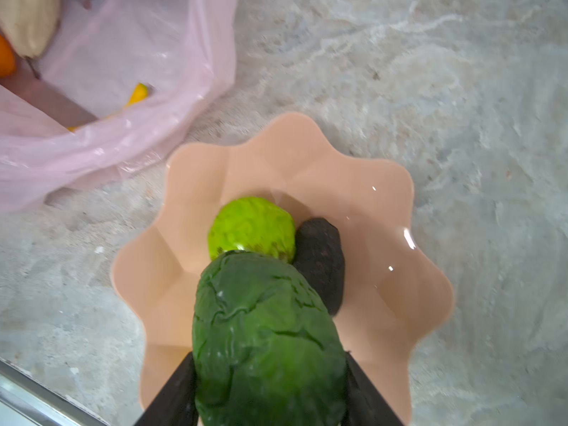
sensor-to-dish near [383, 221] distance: 22 cm.
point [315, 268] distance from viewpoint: 20 cm.
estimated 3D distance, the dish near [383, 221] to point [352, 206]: 3 cm.
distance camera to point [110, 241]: 24 cm.
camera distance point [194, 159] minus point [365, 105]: -9 cm.
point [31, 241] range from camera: 23 cm.
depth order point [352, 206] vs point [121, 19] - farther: Point [121, 19].
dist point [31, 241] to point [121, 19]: 26 cm.
